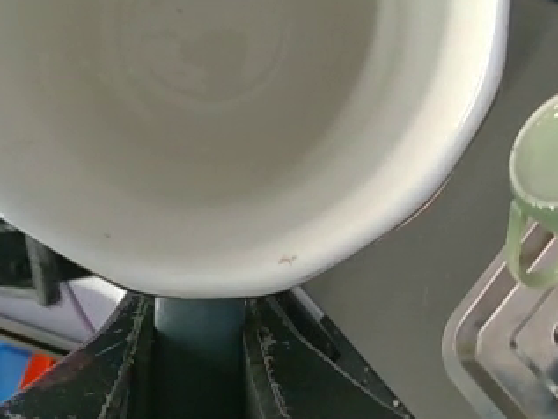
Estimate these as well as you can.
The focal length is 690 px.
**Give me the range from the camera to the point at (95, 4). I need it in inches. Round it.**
Approximately 5 in.

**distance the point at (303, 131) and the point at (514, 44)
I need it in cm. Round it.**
Approximately 51 cm.

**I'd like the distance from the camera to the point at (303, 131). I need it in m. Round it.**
The camera is 0.12 m from the point at (303, 131).

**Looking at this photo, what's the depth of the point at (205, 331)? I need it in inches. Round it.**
It's about 5 in away.

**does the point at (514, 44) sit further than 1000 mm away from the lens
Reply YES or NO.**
NO

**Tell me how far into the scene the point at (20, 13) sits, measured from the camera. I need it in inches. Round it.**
The point at (20, 13) sits about 4 in away.

